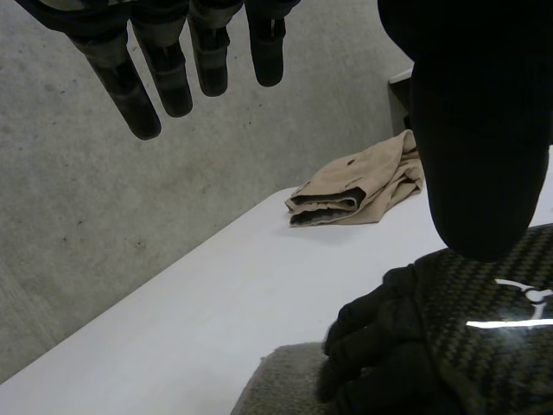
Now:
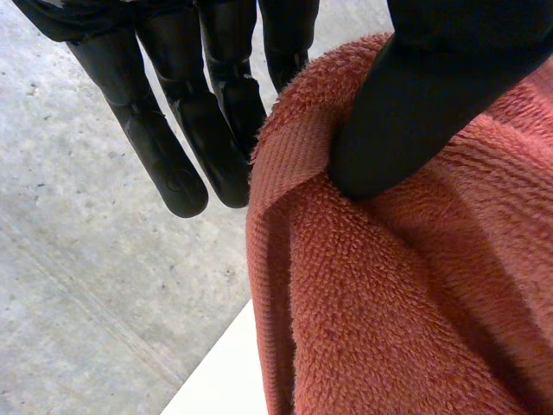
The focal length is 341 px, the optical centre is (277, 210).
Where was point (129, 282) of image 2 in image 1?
[26, 224]
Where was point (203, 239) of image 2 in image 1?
[122, 204]
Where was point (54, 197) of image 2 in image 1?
out of view
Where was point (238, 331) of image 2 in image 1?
[131, 303]
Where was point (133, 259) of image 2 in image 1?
[39, 202]
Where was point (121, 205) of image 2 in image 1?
[43, 142]
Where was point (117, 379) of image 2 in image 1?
out of view
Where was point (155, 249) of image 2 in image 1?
[68, 199]
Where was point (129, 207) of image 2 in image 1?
[52, 147]
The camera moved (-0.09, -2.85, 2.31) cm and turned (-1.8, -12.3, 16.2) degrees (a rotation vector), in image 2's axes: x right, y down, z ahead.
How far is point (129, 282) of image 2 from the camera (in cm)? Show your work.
Match in image 1: (26, 224)
Lens distortion: small
With the camera's turn undone = (26, 224) rotated by (1.8, 12.3, -16.2) degrees = (135, 264)
Shift in y = 264 − 282 = -18 px
Pixels from centre = 264 − 210 = 54 px
Depth = (focal length × move down − pixels from centre × move ahead) ÷ shift = (341 × (-2.85) − 54 × 2.31) ÷ (-18) = (-971.85 − 124.74) ÷ (-18) = -1096.59 ÷ (-18) = 60.9 cm
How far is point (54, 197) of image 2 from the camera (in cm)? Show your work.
Match in image 1: out of view, so can't triangulate
Depth ≈ 57.9 cm
